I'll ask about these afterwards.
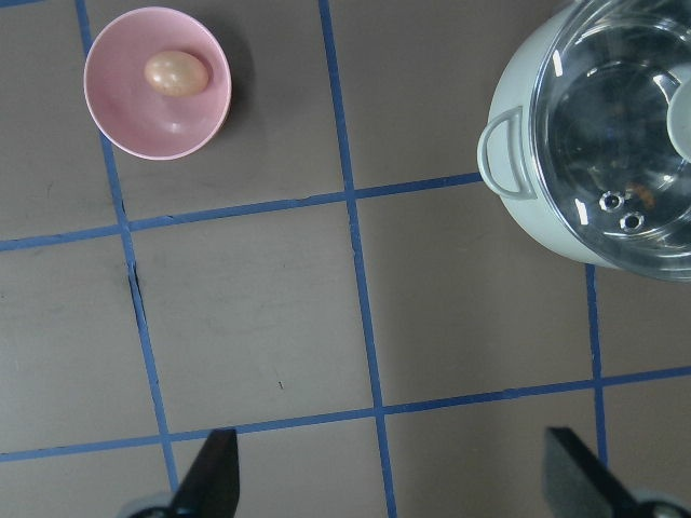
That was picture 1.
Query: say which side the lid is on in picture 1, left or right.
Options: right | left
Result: right
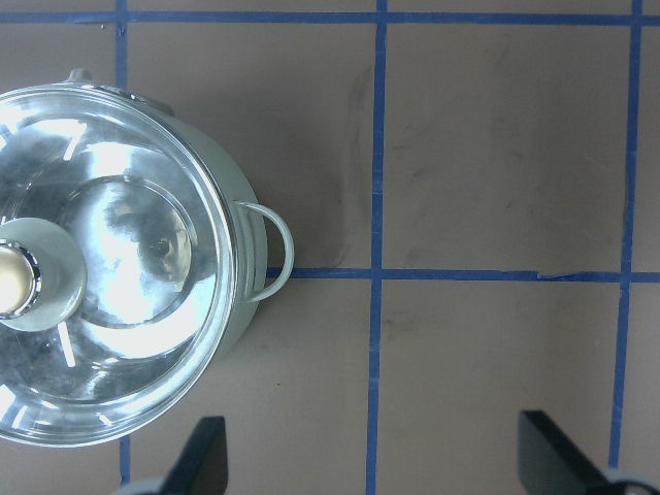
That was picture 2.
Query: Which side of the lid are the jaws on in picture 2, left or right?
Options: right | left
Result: right
